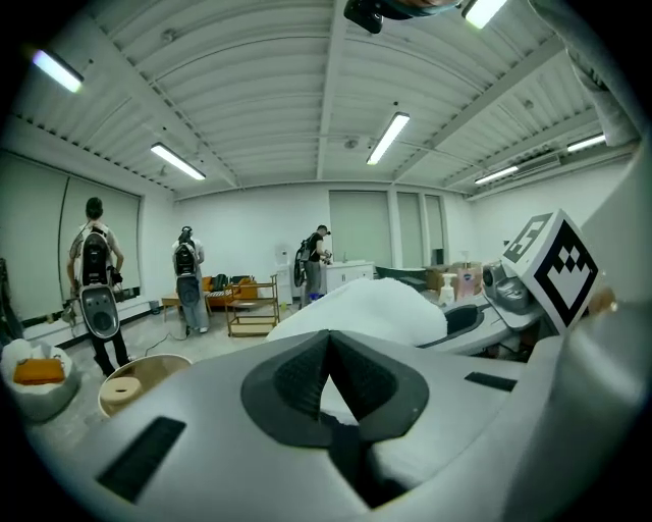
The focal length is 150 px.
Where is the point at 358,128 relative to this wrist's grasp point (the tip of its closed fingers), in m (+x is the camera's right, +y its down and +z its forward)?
(0.479, -2.072, 1.882)

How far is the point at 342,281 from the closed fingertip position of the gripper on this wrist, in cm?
310.1

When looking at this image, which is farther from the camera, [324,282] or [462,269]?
[324,282]

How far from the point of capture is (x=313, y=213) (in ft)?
11.806

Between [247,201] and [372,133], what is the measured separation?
3076 mm

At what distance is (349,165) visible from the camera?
3.167 m

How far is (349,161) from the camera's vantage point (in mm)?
3002

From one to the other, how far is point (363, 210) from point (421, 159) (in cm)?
181.0

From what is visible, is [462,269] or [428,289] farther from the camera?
[428,289]

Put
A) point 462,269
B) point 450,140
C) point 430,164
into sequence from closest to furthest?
1. point 462,269
2. point 450,140
3. point 430,164

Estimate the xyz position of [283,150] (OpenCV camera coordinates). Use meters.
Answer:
(-0.788, -1.953, 2.435)

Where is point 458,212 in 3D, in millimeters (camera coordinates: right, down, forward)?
(4304, -1469, 4045)

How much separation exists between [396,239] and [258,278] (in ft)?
11.889

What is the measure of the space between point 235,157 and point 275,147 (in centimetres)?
81.3

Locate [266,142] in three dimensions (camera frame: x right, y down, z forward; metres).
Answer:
(-1.007, -1.919, 2.125)

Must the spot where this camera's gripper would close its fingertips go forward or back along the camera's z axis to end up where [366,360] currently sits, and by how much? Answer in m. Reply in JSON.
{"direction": "back", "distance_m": 0.040}

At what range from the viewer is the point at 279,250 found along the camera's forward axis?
3422mm

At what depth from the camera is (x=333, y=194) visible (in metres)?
3.749

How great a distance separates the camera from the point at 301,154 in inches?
103.80

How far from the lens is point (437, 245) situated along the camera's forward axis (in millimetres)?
4158

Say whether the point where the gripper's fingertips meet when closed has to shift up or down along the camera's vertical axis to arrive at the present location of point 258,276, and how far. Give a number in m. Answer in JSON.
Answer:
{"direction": "down", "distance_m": 0.403}

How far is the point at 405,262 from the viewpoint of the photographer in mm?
4029

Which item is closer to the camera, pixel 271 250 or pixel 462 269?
pixel 462 269

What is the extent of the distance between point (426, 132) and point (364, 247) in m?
2.808

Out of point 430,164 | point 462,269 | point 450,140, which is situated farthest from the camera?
point 430,164

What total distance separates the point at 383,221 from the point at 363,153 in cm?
184.8

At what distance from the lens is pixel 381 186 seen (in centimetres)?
380.1
